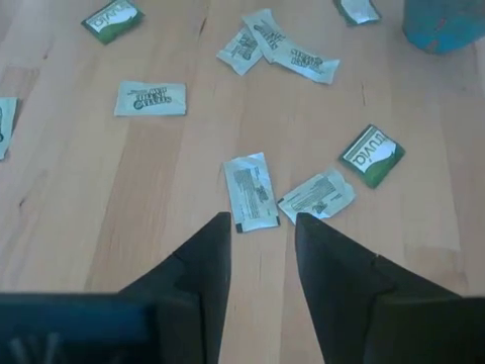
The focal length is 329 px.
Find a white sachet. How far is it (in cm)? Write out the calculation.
Position in the image: (249, 190)
Edge pixels: (243, 156), (258, 228)
Apparent span = √((258 − 243)² + (228 − 156)²) = 74 px
True span ≈ 6.1 cm
Distance from the camera = focal length × true span ÷ apparent span = 329 × 6.1 ÷ 74 = 27.1 cm
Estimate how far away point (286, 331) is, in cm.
22.8
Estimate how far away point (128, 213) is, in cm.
25.4
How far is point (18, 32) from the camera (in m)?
0.32
